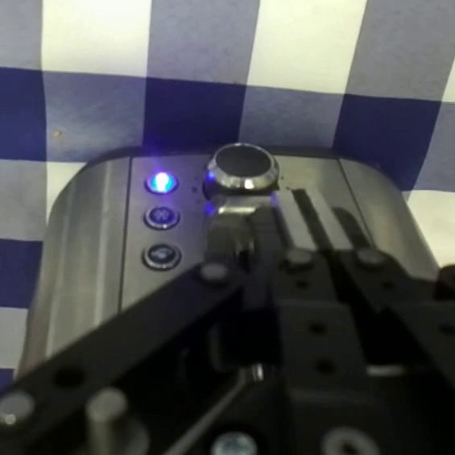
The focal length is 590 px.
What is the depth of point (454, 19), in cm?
22.6
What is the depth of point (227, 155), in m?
0.207
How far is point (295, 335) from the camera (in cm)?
9.5
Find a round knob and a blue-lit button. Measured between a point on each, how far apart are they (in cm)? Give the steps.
Round knob: pixel (243, 166), depth ≈ 20.3 cm
Blue-lit button: pixel (162, 182), depth ≈ 21.5 cm
Gap in the image plane ≈ 2.9 cm
Depth gap = 21.5 − 20.3 = 1.2 cm
Straight-line distance = √(gap in the image plane² + depth gap²) = √(2.9² + 1.2²) = 3.1 cm
